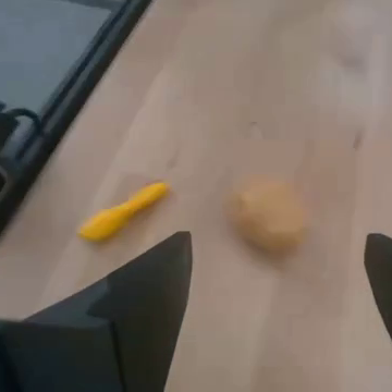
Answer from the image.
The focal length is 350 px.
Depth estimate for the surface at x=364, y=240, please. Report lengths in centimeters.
Approx. 23.8 cm.

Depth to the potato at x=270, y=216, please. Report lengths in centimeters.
Approx. 22.0 cm.

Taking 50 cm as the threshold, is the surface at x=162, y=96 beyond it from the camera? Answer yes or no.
No.

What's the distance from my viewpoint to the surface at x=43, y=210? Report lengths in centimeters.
Approx. 27.7 cm.

